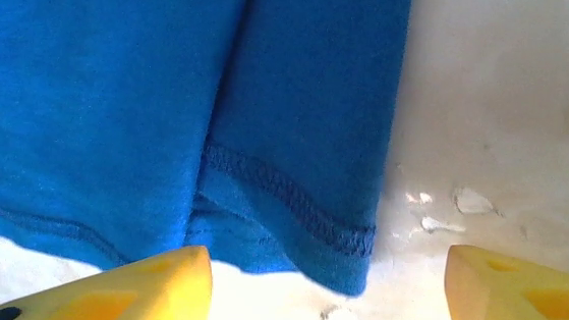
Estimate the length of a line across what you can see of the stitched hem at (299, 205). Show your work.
Real size ~ 5.4 cm
Edges: (204, 149), (372, 248)
Size in pixels = sqrt((372 - 204)**2 + (248 - 149)**2) = 195 px
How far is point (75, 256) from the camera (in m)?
0.156
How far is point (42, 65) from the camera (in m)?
0.130
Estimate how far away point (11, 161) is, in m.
0.150
